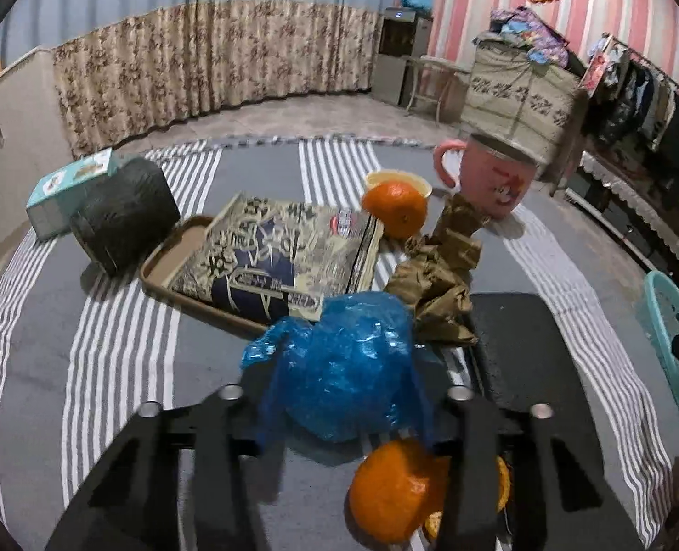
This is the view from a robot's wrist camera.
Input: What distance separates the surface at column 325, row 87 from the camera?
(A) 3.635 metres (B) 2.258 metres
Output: B
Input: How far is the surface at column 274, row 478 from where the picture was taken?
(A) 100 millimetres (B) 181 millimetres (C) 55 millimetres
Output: A
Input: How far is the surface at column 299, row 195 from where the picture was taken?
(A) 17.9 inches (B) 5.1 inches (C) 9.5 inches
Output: C
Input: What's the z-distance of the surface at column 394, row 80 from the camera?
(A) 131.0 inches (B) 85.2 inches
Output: B
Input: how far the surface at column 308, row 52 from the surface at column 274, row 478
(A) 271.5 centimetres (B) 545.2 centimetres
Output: A
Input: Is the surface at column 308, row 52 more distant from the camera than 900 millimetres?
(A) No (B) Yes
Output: B
